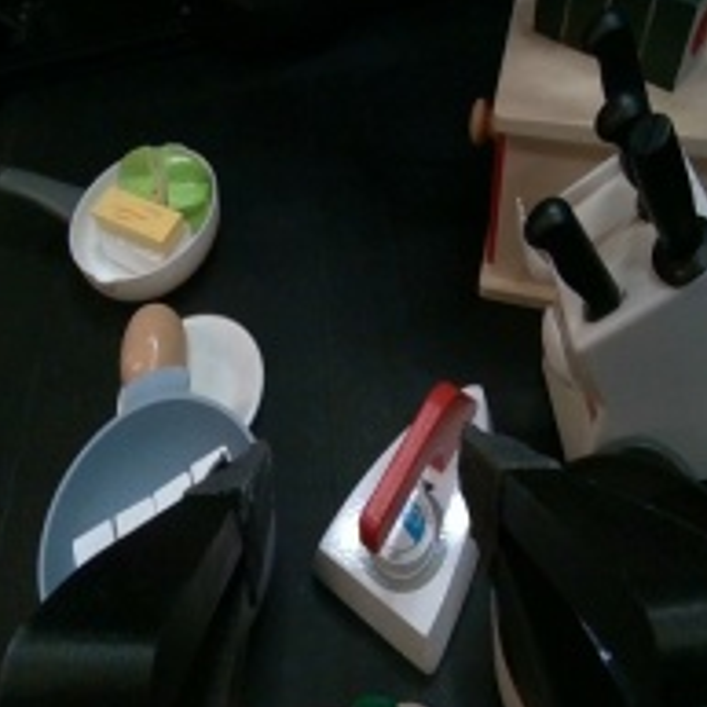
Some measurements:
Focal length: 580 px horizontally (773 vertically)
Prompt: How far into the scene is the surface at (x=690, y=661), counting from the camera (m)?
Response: around 0.070 metres

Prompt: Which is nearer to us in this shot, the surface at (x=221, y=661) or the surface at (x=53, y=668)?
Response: the surface at (x=53, y=668)

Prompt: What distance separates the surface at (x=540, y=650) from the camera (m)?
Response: around 0.109 metres

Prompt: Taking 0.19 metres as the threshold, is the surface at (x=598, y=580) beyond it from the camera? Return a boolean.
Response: false

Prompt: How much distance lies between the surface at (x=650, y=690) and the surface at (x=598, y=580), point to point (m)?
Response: around 0.013 metres

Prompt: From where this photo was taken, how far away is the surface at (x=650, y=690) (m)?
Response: around 0.071 metres

